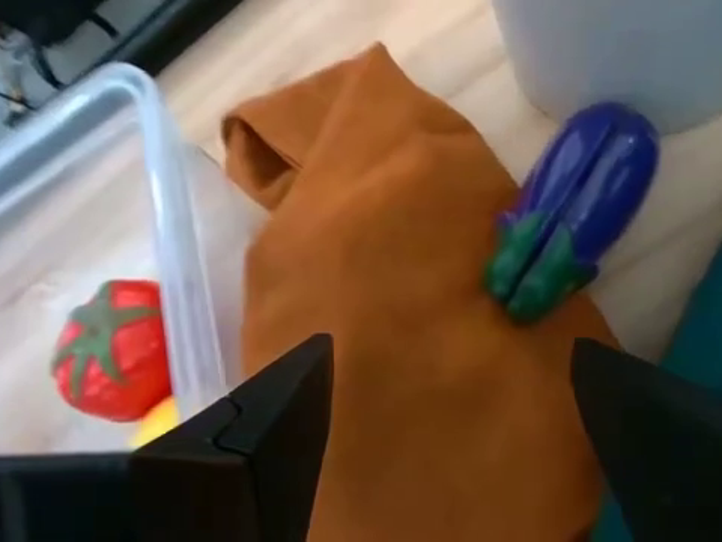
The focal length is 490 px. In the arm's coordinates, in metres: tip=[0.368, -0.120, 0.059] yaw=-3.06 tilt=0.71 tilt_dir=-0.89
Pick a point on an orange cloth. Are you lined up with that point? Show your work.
Orange cloth: pixel (393, 301)
Where the gripper would land, going straight down: (482, 362)
Error right in the image ≈ -0.020 m
Error up in the image ≈ 0.016 m
Image right, in the arm's axes = (cos(yaw), sin(yaw)) = (cos(-3.06), sin(-3.06)) = (-0.997, -0.082)
Image up, in the arm's axes = (-sin(yaw), cos(yaw)) = (0.082, -0.997)
Move = error right × image right + error up × image up = -0.020 × (-0.997, -0.082) + 0.016 × (0.082, -0.997) = (0.021, -0.014) m
Target = tip + move = (0.368, -0.120) + (0.021, -0.014) = (0.389, -0.134) m
Length of the move = √(0.021² + (-0.014)²) = 0.025 m
Lined up (within 0.02 m)? 0.025 ≥ 0.02, so no
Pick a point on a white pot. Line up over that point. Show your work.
White pot: pixel (632, 44)
Where the gripper would land, going straight down: (482, 362)
Error right in the image ≈ 0.045 m
Error up in the image ≈ 0.080 m
Image right, in the arm's axes = (cos(yaw), sin(yaw)) = (cos(-3.06), sin(-3.06)) = (-0.997, -0.082)
Image up, in the arm's axes = (-sin(yaw), cos(yaw)) = (0.082, -0.997)
Move = error right × image right + error up × image up = 0.045 × (-0.997, -0.082) + 0.080 × (0.082, -0.997) = (-0.038, -0.083) m
Target = tip + move = (0.368, -0.120) + (-0.038, -0.083) = (0.330, -0.203) m
Length of the move = √((-0.038)² + (-0.083)²) = 0.091 m
Lined up to begin with (within 0.02 m)? 0.091 ≥ 0.02, so no
